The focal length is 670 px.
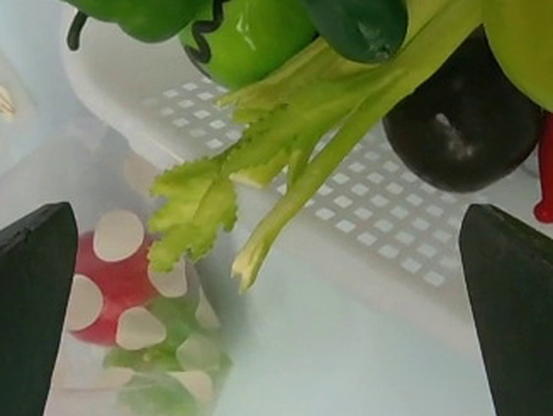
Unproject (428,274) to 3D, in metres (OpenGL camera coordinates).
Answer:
(0.061, -0.027, -0.268)

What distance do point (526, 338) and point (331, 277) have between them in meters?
0.163

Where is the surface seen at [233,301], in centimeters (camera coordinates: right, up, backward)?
(-2.8, -5.9, -41.2)

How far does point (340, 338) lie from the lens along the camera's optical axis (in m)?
0.376

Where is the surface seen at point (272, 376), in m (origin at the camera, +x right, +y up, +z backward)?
(-0.004, -0.103, -0.400)

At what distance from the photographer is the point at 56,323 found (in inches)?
4.98

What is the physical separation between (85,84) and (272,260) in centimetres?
14.9

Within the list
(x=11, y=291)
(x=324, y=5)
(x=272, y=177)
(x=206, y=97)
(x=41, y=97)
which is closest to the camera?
(x=11, y=291)

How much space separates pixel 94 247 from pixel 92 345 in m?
0.059

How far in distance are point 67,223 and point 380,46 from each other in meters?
0.130

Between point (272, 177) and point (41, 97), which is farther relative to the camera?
point (41, 97)

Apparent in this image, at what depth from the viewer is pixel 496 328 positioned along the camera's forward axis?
126mm

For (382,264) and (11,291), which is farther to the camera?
(382,264)

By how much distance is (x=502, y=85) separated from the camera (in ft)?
0.868

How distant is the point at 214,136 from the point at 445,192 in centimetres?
11.0

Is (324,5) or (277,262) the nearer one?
(324,5)

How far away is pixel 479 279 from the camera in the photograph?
13.5 centimetres

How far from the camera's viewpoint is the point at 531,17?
0.196m

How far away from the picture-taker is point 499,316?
4.90 inches

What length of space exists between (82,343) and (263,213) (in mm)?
171

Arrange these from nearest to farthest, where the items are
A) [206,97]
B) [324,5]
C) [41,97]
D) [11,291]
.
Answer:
1. [11,291]
2. [324,5]
3. [206,97]
4. [41,97]

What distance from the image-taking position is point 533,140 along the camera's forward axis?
282 millimetres

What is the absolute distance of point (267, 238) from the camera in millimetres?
269
